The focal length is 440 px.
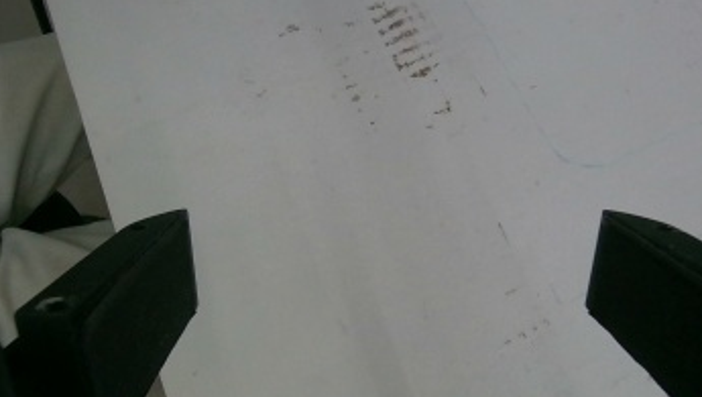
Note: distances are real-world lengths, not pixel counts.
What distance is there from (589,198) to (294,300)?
0.215 meters

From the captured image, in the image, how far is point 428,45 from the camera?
337 mm

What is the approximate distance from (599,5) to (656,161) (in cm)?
13.6

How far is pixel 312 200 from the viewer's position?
29.9 centimetres

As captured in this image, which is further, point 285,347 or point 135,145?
point 135,145

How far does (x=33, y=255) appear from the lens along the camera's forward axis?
0.413 meters

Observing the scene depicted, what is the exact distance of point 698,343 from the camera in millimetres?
70

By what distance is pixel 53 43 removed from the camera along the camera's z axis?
47.6 centimetres

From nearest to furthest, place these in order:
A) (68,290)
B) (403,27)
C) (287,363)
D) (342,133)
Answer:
(68,290) < (287,363) < (342,133) < (403,27)

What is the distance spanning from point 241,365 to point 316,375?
0.046m

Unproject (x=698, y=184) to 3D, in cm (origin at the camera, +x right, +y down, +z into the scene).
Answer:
(25.1, -1.0, 31.7)

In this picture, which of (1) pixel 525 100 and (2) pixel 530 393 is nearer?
(2) pixel 530 393

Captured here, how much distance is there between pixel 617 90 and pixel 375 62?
0.185 m

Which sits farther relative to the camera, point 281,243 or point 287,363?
point 281,243

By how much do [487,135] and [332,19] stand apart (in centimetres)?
14.6

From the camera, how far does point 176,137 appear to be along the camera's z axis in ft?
1.003

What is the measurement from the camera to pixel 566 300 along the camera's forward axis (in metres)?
0.289

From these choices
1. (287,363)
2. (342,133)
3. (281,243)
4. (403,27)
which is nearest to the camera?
(287,363)

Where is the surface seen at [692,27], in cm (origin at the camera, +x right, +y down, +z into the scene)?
(27.5, -13.7, 35.5)

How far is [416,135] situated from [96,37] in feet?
0.803

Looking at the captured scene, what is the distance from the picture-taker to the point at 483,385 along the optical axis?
10.71 inches

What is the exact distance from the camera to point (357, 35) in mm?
335

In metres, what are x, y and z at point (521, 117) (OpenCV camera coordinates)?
(0.125, -0.060, 0.325)
